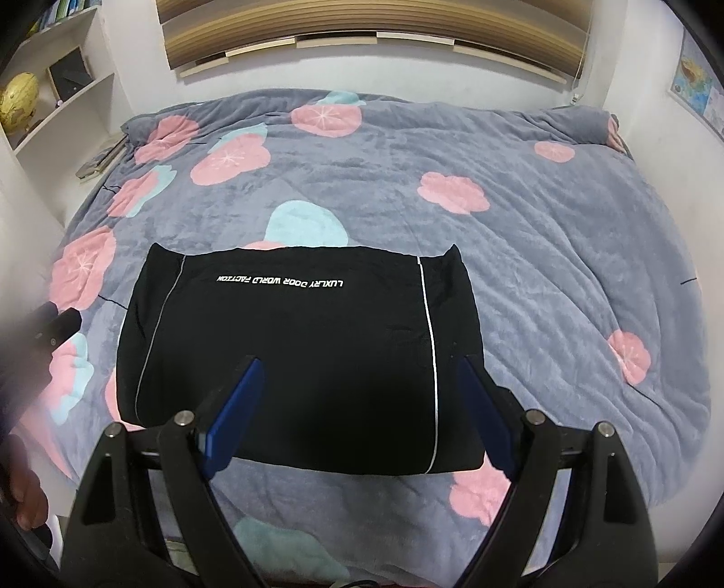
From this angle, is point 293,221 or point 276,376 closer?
point 276,376

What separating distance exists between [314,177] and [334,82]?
17.41 inches

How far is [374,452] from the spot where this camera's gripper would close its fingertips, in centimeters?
18.8

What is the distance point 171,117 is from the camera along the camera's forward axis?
27.79 inches

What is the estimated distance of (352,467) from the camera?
0.847 ft

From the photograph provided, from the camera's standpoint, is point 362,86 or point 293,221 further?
point 362,86

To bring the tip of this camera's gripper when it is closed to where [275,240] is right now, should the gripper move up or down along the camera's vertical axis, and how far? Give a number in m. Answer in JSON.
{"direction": "up", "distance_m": 0.125}

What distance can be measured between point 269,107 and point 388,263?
72.9 centimetres

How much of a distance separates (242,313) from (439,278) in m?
0.264

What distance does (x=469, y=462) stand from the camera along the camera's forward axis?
249 millimetres

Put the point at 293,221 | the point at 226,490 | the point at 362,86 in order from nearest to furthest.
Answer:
the point at 226,490, the point at 293,221, the point at 362,86

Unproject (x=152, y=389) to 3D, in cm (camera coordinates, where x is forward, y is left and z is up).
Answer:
(28.9, 28.7, -14.0)

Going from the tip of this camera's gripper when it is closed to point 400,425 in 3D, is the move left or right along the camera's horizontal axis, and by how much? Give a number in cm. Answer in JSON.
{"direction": "right", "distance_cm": 4.3}

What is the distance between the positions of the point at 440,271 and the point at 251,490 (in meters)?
0.394

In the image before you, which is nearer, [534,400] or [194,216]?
[534,400]

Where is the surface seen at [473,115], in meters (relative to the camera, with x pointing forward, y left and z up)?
(0.666, -0.347, 0.524)

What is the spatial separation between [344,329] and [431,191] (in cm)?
37.4

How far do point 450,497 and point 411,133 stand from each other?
0.792 m

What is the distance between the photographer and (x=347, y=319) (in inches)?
12.90

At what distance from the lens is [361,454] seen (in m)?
0.259

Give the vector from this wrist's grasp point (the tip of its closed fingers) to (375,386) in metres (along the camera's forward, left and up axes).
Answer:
(0.159, -0.018, -0.069)

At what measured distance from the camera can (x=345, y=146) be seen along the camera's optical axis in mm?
640

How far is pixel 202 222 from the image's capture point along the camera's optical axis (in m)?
0.519

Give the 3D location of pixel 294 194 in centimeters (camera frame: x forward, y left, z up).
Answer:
(55.2, 13.5, 19.9)

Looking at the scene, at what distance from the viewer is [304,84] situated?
72.0 centimetres

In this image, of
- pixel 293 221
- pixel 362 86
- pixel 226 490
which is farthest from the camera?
pixel 362 86

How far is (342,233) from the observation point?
0.498m
